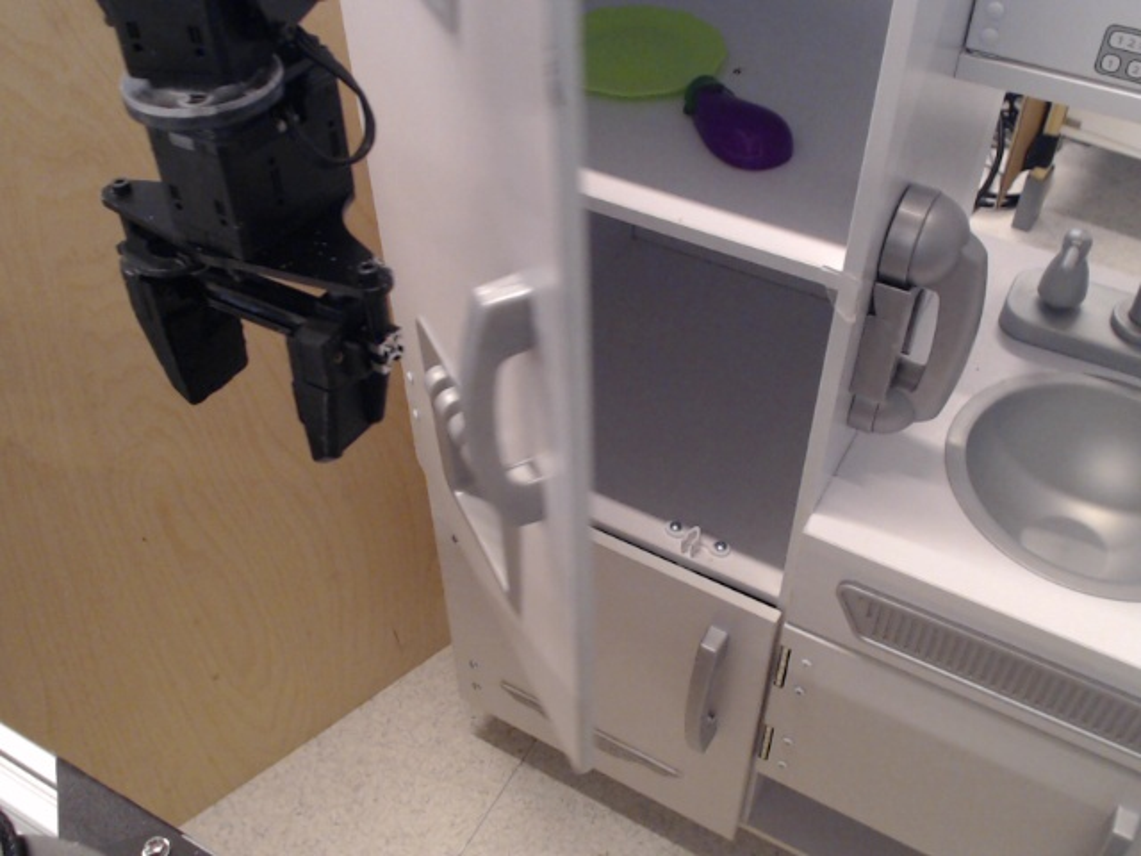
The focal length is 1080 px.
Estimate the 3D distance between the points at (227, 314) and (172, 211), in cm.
5.8
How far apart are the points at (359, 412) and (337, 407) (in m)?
0.024
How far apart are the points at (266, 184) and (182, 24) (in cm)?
4.6
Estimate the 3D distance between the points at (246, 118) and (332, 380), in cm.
7.2
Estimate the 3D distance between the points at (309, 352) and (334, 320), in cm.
1.1
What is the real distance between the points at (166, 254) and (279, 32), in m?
0.089
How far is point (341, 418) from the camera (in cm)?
31.0
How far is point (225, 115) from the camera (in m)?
0.260
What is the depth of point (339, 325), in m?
0.292
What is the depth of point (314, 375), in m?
0.298
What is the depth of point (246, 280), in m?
0.315
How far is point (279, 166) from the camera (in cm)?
28.7
